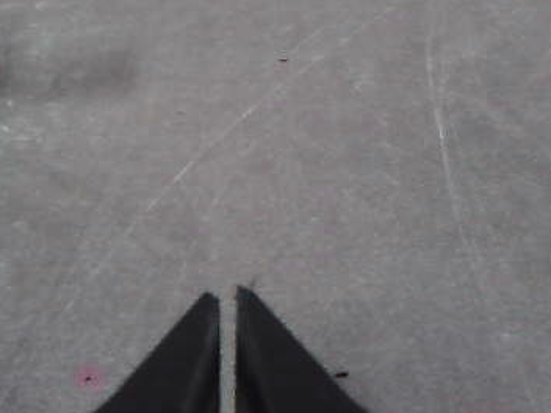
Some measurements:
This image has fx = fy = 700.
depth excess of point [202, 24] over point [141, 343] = 9 inches
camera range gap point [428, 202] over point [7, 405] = 4 inches
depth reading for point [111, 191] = 13 inches
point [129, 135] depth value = 15 inches
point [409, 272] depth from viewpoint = 12 inches
